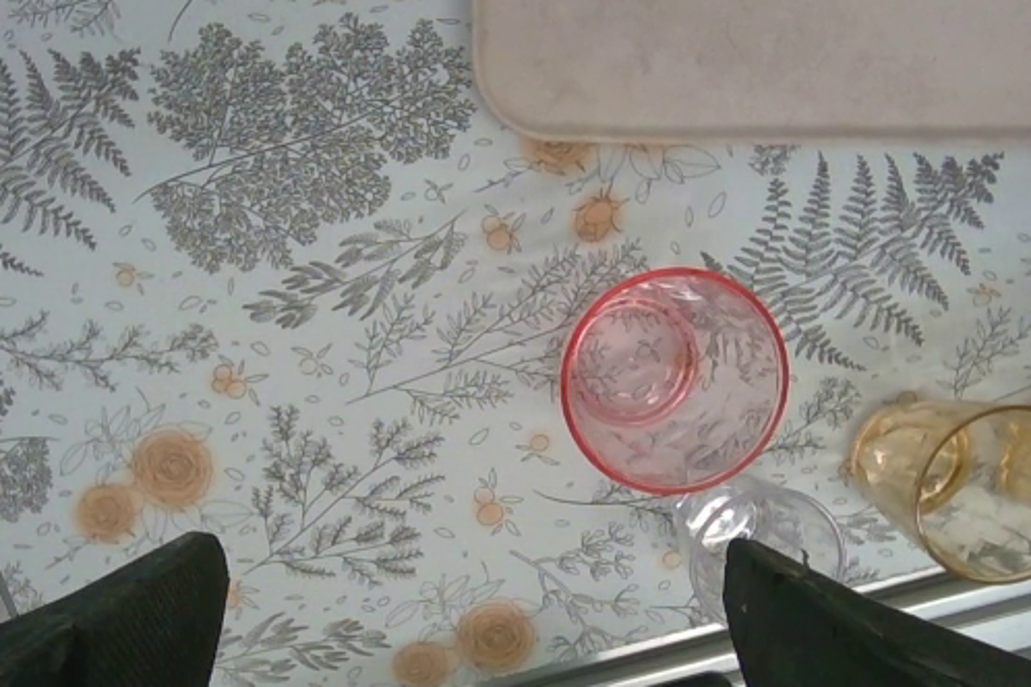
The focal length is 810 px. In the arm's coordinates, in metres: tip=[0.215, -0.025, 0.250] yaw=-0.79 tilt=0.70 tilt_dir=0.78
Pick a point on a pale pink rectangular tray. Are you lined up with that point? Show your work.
Pale pink rectangular tray: at (640, 46)
Going straight down, the gripper lands at: (478, 403)
Gap right in the picture ≈ 0.071 m
Gap up in the picture ≈ 0.159 m
Picture right, in the arm's axes = (cos(yaw), sin(yaw)) = (cos(-0.79), sin(-0.79)) = (0.704, -0.710)
Picture up, in the arm's axes = (-sin(yaw), cos(yaw)) = (0.710, 0.704)
Move = gap right × picture right + gap up × picture up = 0.071 × (0.704, -0.710) + 0.159 × (0.710, 0.704) = (0.163, 0.062) m
Goal = tip + move = (0.215, -0.025) + (0.163, 0.062) = (0.378, 0.037) m
Length of the move = √(0.163² + 0.062²) = 0.174 m
Lined up (within 0.02 m)? 0.174 ≥ 0.02, so no
